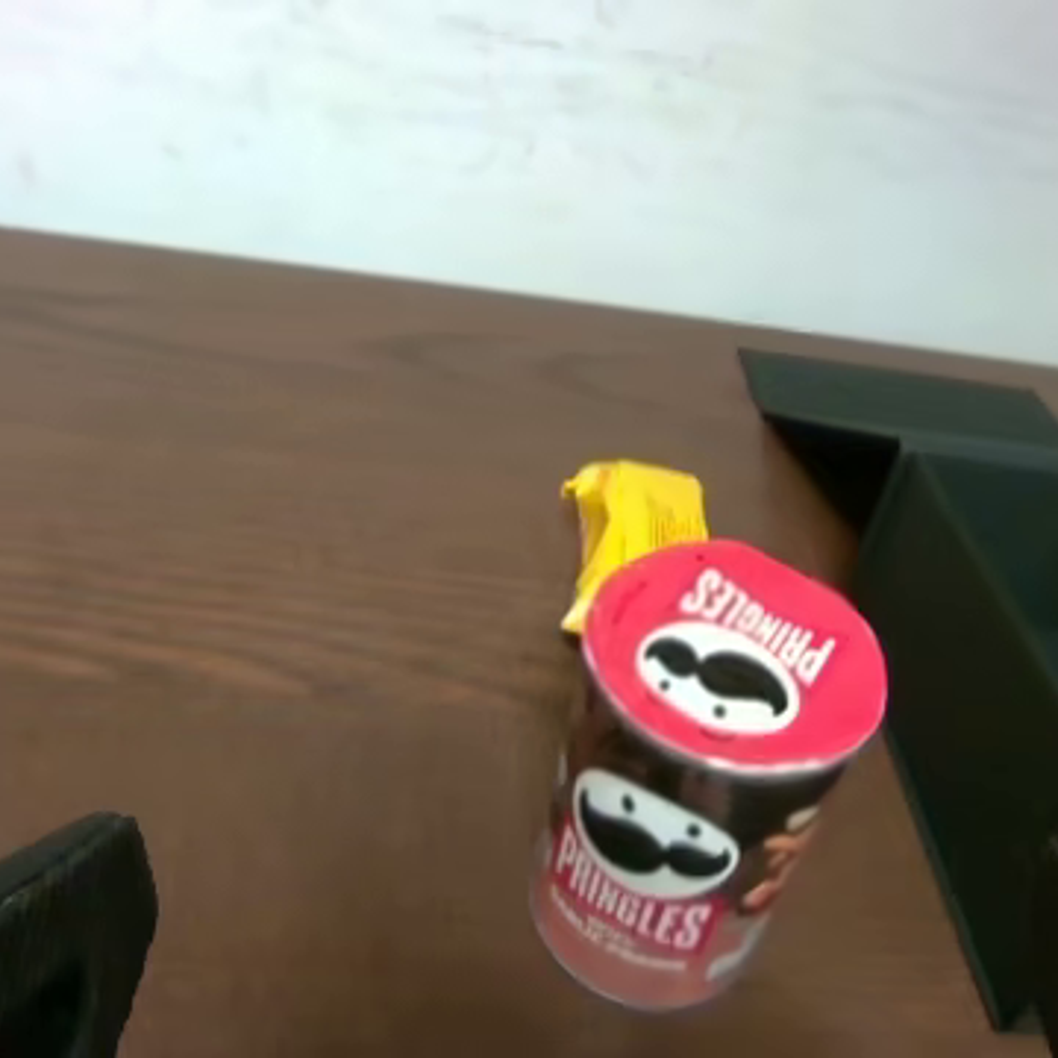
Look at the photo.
[request] length the container at (730, 700) please
Roughly is fine. Spell it out.
[reply] five inches
[request] Does the container at (730, 700) measure less than 4 inches from side to side? Answer yes or no.
[reply] yes
[request] Which of the long yellow packet and the container at (730, 700) is the camera farther from?
[reply] the long yellow packet
